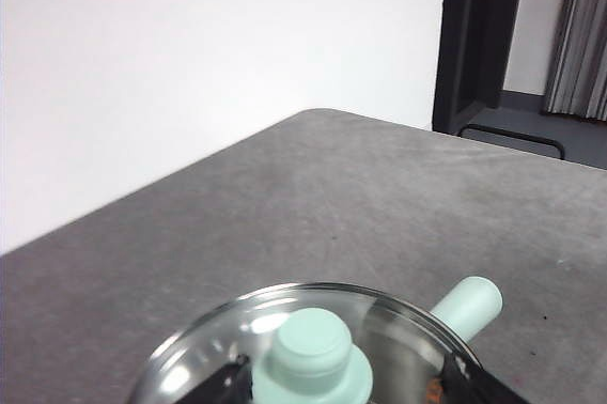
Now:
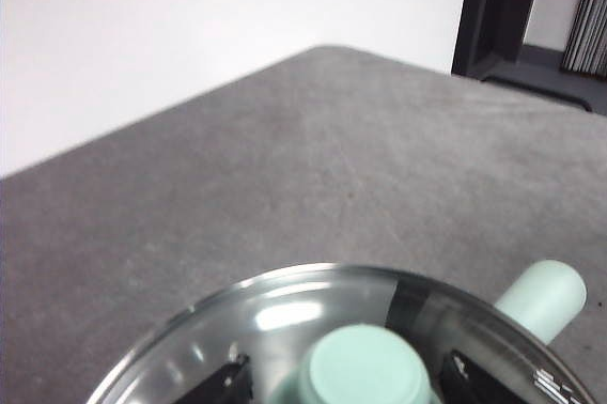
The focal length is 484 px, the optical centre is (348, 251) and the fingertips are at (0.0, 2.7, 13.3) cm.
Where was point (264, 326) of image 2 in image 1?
[258, 330]
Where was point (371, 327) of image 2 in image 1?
[317, 308]
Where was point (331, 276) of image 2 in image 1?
[306, 293]
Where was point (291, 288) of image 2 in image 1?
[276, 301]
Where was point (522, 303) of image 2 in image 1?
[449, 308]
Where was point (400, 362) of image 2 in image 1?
[331, 324]
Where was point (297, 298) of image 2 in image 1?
[282, 310]
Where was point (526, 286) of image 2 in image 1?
[453, 297]
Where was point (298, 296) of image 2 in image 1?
[282, 307]
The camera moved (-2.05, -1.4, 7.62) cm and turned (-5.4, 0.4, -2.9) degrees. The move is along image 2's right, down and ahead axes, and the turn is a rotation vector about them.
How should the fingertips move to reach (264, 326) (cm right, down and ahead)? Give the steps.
In image 1: (258, 330)
Lens distortion: small
Corrected for the turn = (258, 330) rotated by (5.4, -0.4, 2.9) degrees = (253, 279)
Disparity in y = 279 - 326 = -47 px
Pixels from centre = 279 - 251 = 28 px
Depth = (focal length * move down - pixels from centre * move ahead) / disparity = (484 * (-1.4) - 28 * 7.62) / (-47) = (-677.6 - 213.36) / (-47) = -890.96 / (-47) = 19.0 cm
Right of the camera = (x - centre x) * depth / focal length = (264 - 348) * 19.0 / 484 = -3.3 cm
Down from the camera = (y - centre y) * depth / focal length = (326 - 251) * 19.0 / 484 = 2.9 cm
From the fingertips = (right, down, depth) - fingertips = (-3.3, 2.9, 19.0) - (0.0, 2.7, 13.3) = (-3.3, 0.2, 5.7) cm
Between the fingers? no
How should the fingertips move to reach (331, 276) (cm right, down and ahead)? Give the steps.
In image 1: (306, 293)
Lens distortion: small
Corrected for the turn = (306, 293) rotated by (5.4, -0.4, 2.9) degrees = (302, 245)
Disparity in y = 245 - 276 = -31 px
Pixels from centre = 245 - 251 = -6 px
Depth = (focal length * move down - pixels from centre * move ahead) / disparity = (484 * (-1.4) - (-6) * 7.62) / (-31) = (-677.6 - (-45.72)) / (-31) = -631.88 / (-31) = 20.4 cm
Right of the camera = (x - centre x) * depth / focal length = (331 - 348) * 20.4 / 484 = -0.7 cm
Down from the camera = (y - centre y) * depth / focal length = (276 - 251) * 20.4 / 484 = 1.1 cm
From the fingertips = (right, down, depth) - fingertips = (-0.7, 1.1, 20.4) - (0.0, 2.7, 13.3) = (-0.7, -1.6, 7.1) cm
Between the fingers? no
